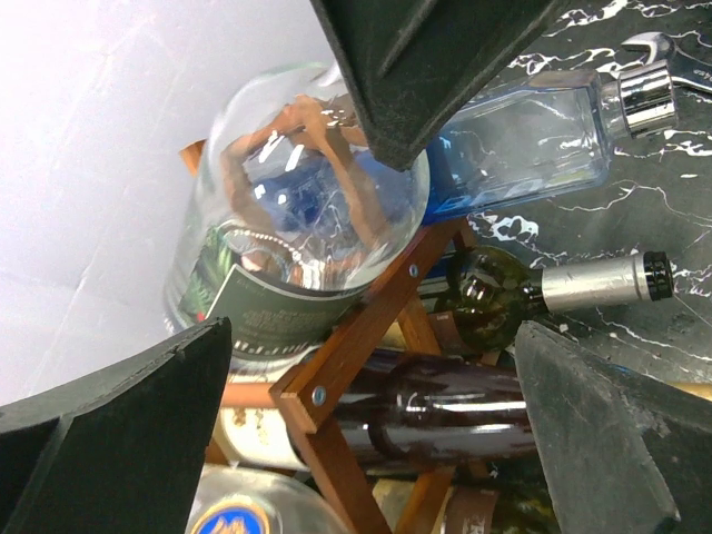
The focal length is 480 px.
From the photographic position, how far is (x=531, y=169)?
25.4 centimetres

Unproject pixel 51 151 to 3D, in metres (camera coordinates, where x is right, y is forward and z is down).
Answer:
(-0.211, 0.342, -0.080)

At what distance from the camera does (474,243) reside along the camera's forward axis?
38.0cm

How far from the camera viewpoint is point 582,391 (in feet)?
0.322

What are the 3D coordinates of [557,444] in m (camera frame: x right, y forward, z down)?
(0.048, 0.112, 0.042)

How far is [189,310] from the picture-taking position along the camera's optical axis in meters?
0.229

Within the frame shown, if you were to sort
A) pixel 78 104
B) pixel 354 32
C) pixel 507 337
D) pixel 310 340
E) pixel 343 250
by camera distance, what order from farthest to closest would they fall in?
pixel 78 104 > pixel 507 337 > pixel 310 340 > pixel 343 250 > pixel 354 32

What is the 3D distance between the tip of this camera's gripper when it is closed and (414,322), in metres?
0.140

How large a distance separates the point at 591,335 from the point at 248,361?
25.8 cm

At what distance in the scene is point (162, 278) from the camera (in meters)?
0.422

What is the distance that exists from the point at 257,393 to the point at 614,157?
13.08 inches

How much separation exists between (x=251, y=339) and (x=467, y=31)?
0.506 ft

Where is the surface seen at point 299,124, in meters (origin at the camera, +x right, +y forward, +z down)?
(-0.020, 0.174, -0.051)

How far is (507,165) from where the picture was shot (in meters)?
0.259

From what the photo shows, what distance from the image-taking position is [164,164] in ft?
1.288

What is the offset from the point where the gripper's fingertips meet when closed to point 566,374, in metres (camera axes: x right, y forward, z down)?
(0.043, -0.043, 0.005)

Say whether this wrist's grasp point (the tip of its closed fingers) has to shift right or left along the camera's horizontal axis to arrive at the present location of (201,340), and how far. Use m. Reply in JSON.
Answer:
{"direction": "left", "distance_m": 0.045}

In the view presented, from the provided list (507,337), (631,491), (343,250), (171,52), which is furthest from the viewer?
(171,52)

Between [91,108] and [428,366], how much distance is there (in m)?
0.296

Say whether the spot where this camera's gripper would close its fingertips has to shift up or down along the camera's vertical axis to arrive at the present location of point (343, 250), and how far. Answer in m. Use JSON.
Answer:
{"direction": "up", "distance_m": 0.026}

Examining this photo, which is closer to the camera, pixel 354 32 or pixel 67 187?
pixel 354 32

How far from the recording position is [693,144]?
0.343m

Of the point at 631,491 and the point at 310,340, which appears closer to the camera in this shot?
the point at 631,491

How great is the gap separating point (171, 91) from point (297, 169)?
9.96 inches

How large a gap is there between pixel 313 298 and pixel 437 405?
0.294 feet

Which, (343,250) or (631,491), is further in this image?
(343,250)

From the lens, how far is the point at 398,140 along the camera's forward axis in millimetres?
150
